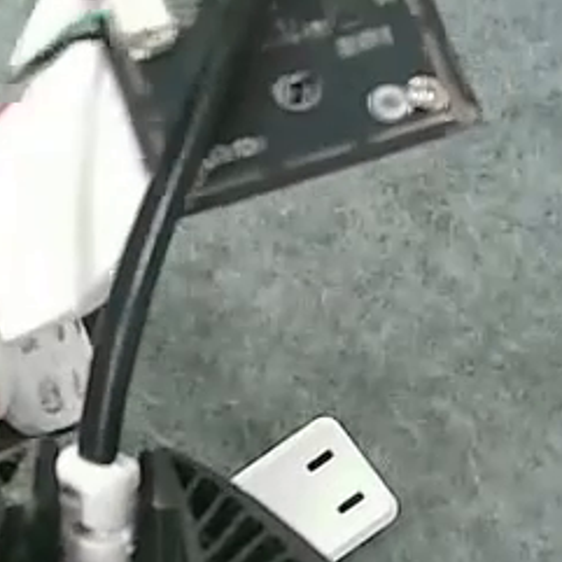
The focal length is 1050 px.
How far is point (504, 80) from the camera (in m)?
0.341
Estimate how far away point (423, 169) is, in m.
0.328
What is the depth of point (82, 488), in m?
0.126
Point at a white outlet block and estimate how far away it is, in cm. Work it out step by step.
Pixel: (315, 486)
Opposite edges: (279, 443), (358, 547)
Size in the image = √((358 − 279)² + (547 − 443)²) = 131 px
Physical size ≈ 3.3 cm
Depth = focal length × physical size ÷ size in the image = 1050 × 3.3 ÷ 131 = 26.5 cm
